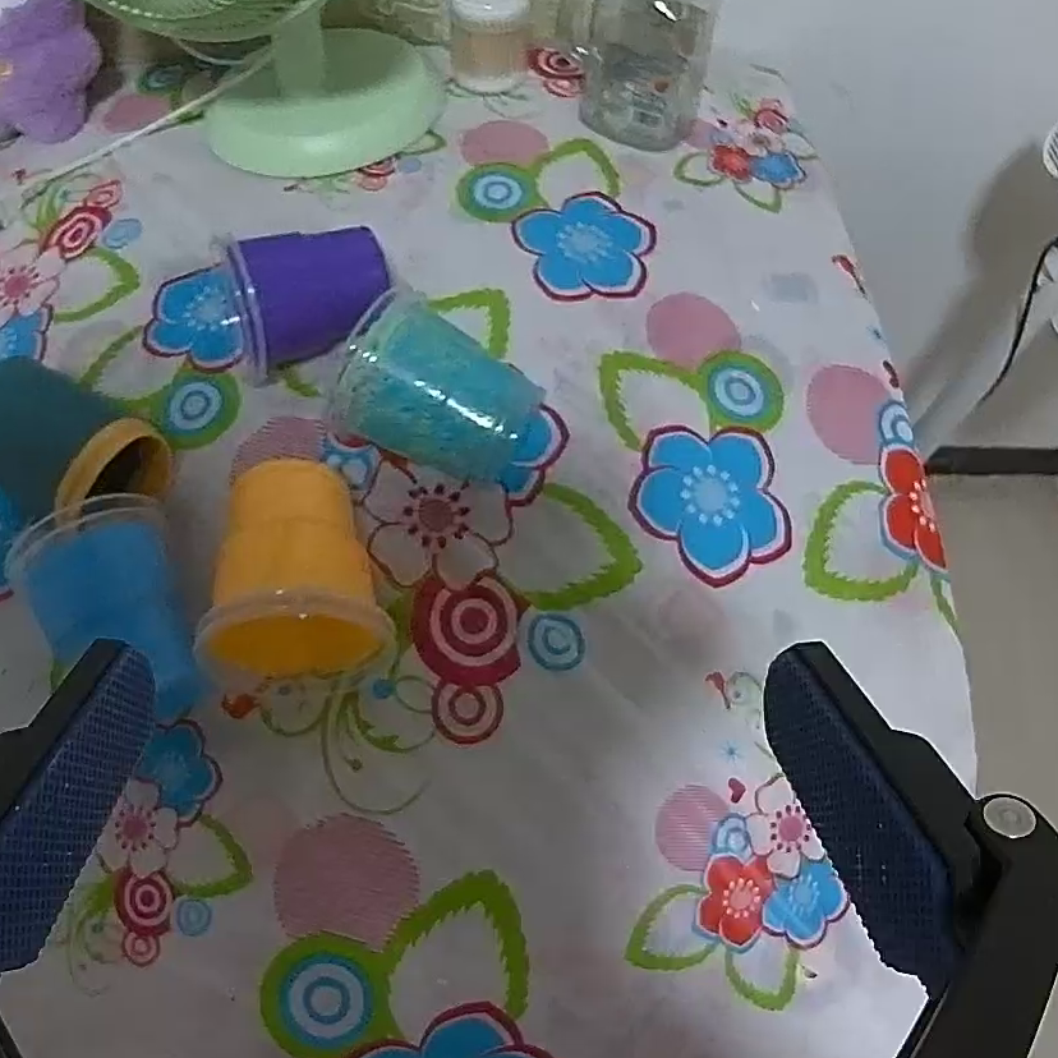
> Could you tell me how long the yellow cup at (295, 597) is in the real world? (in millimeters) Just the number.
89
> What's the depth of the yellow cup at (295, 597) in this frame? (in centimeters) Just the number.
26.2
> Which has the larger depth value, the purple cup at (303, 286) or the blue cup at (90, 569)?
purple cup
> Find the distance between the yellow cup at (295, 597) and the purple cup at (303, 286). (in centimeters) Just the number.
16.4
